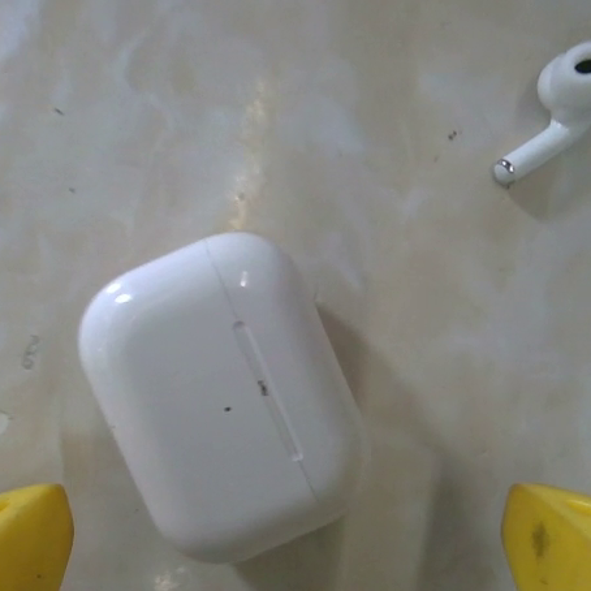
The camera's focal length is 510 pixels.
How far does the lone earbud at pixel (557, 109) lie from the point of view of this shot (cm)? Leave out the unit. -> 11.5
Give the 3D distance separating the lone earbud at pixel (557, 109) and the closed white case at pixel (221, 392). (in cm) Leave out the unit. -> 9.8
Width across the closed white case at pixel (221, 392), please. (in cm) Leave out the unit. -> 4.1
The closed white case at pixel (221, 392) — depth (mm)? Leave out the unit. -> 87
